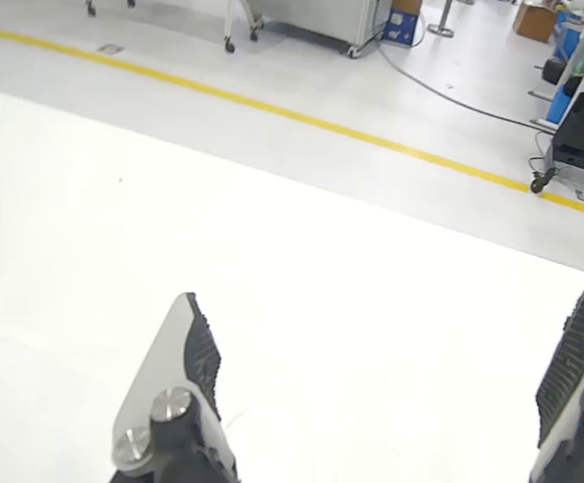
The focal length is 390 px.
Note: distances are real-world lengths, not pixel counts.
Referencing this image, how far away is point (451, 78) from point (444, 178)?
64.70 inches

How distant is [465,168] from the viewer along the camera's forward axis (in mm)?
2060

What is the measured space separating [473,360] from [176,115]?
2033 mm

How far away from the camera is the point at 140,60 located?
8.148ft

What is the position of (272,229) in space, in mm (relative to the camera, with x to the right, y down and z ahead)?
(-19, -13, 426)

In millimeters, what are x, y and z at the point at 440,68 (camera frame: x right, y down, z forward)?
(1296, -1521, 3272)

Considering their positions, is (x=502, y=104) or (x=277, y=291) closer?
(x=277, y=291)

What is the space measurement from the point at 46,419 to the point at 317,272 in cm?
24.1

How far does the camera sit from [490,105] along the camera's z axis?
2.80 metres

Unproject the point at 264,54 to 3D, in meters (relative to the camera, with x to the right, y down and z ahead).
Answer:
(-0.181, -1.316, 2.867)

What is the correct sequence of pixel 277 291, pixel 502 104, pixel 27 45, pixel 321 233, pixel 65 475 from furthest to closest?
pixel 502 104
pixel 27 45
pixel 321 233
pixel 277 291
pixel 65 475

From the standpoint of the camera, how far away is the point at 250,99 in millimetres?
2324

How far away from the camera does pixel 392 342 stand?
33.1cm

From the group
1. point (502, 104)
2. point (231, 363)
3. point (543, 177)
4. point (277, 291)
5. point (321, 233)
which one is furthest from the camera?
point (502, 104)

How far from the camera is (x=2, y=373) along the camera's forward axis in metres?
0.30

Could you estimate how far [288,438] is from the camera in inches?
10.64

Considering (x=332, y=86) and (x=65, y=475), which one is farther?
(x=332, y=86)

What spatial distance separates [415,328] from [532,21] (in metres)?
6.76

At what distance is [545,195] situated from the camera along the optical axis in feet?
6.29

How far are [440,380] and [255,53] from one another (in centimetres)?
293.3

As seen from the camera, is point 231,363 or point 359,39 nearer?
point 231,363

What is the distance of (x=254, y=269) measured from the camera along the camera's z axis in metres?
0.38

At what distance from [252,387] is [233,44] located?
3052 mm
